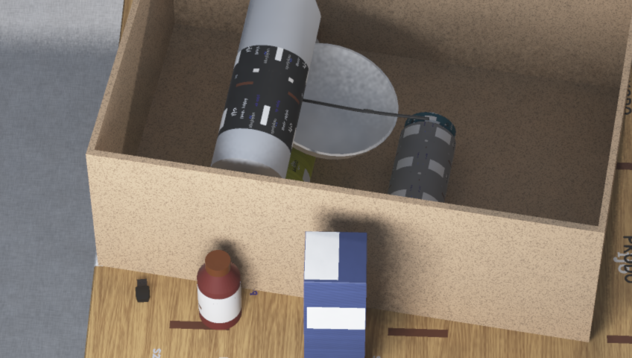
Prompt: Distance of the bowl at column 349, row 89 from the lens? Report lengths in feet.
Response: 10.9

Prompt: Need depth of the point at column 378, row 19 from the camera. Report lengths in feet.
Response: 11.2

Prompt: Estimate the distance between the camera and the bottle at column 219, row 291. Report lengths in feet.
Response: 10.3

